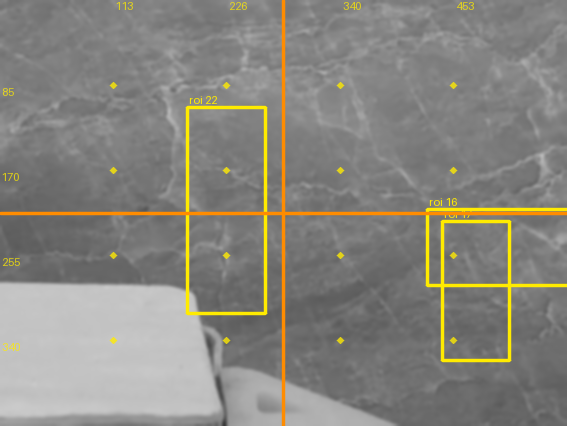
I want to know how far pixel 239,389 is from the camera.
0.085 meters

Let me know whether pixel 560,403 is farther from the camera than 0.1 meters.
yes

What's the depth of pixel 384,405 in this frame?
0.214 meters

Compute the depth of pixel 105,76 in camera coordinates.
0.241 meters

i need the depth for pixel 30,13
0.246 meters

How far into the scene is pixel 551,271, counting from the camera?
0.245 meters

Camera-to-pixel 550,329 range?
0.236 meters

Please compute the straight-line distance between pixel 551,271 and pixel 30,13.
0.207 meters

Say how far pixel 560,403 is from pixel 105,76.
0.183 meters

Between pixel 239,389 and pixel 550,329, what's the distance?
0.176 meters

